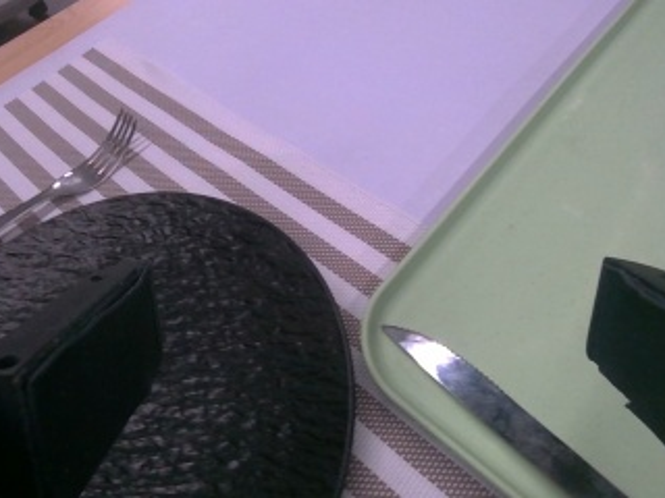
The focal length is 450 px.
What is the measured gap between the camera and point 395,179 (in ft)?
0.81

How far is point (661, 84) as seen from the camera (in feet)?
0.85

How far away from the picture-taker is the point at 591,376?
0.18 m

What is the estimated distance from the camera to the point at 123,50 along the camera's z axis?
1.119 feet

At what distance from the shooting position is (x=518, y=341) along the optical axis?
7.52 inches

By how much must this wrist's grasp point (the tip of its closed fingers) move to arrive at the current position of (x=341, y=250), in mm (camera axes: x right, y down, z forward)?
(-4, -7, 113)

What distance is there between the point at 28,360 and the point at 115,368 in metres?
0.02

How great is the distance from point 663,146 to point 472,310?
0.14 meters

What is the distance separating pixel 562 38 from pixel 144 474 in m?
0.34

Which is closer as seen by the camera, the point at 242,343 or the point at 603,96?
the point at 242,343

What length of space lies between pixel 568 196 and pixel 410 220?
7.9 centimetres

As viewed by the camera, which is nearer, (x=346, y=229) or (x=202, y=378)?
(x=202, y=378)

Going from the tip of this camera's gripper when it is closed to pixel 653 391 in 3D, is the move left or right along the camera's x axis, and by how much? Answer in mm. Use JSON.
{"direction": "right", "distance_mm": 46}

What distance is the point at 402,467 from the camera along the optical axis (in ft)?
0.57

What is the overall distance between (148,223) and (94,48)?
210mm

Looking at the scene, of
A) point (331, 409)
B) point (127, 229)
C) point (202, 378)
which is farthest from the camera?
point (127, 229)

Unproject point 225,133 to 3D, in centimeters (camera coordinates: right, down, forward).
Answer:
(-6.7, -7.2, 28.1)

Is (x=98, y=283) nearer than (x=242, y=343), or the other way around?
(x=98, y=283)

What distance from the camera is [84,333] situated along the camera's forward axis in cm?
6.7

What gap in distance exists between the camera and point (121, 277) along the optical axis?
82 mm

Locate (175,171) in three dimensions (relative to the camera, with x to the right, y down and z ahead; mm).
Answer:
(-94, -47, 268)

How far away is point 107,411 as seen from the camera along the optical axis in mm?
72

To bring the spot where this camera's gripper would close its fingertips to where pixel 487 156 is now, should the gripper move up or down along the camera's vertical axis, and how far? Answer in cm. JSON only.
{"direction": "up", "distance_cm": 5.8}

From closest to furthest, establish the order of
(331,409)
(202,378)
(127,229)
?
1. (331,409)
2. (202,378)
3. (127,229)

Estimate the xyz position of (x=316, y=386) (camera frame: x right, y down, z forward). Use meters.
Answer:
(-0.006, 0.053, 0.174)

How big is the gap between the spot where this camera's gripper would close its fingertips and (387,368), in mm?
88

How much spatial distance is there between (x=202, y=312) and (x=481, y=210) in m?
0.14
